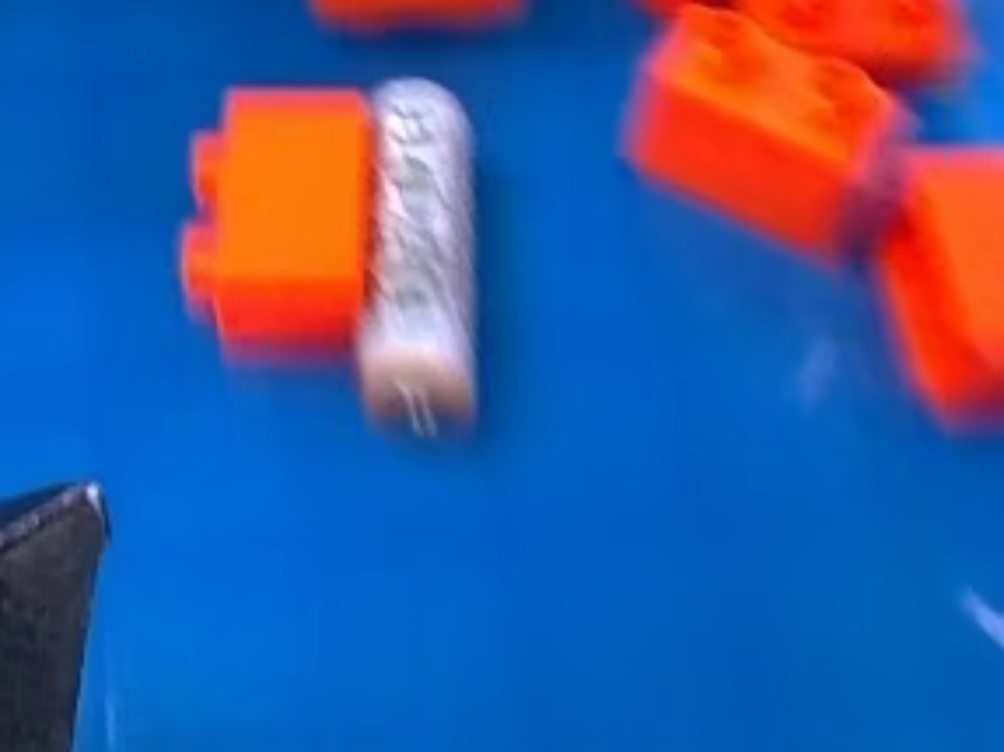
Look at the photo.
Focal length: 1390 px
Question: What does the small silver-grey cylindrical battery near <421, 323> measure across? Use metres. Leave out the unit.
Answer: 0.013

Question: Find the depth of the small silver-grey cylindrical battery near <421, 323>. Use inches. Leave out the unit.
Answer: 6.8

